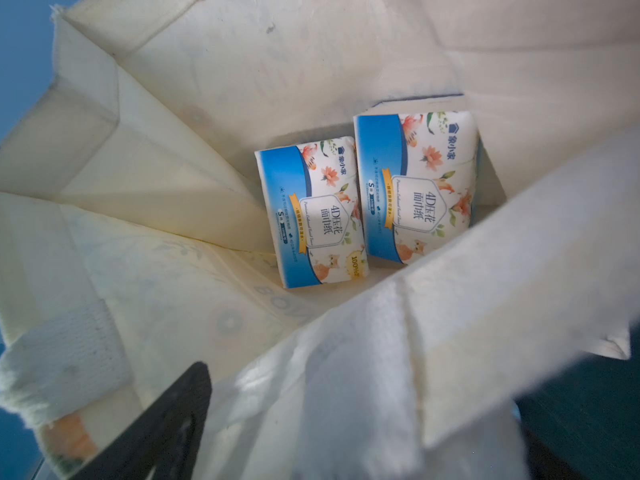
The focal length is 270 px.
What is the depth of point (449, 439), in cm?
6.8
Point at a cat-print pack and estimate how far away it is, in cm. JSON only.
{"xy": [308, 174], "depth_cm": 22.1}
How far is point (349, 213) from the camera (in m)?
0.230
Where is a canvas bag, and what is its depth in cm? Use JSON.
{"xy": [185, 85], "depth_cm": 20.2}
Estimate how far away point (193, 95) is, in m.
0.210
